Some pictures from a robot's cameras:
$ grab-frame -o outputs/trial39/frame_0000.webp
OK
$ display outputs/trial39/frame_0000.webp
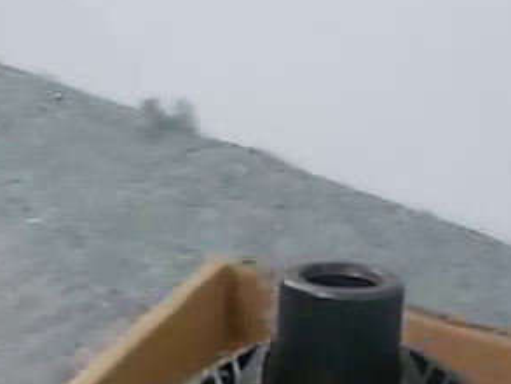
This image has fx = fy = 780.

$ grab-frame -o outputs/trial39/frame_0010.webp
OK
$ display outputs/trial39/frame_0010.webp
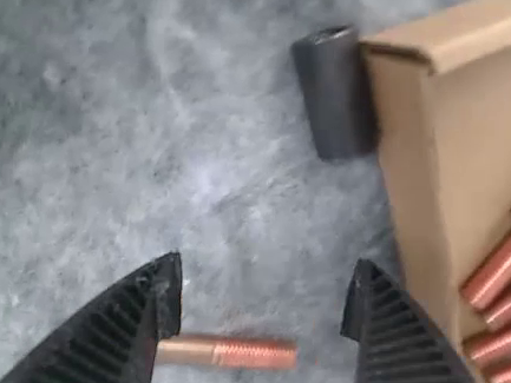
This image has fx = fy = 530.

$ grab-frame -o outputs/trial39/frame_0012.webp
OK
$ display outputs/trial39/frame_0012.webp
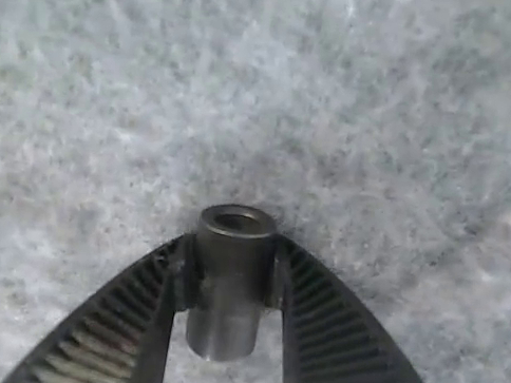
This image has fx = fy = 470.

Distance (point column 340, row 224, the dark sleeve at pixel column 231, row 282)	3.2 centimeters
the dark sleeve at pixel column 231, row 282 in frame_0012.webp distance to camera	11.0 centimeters
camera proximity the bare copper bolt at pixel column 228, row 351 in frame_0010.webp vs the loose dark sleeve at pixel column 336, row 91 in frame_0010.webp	the loose dark sleeve
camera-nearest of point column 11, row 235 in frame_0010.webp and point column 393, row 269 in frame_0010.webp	point column 11, row 235 in frame_0010.webp
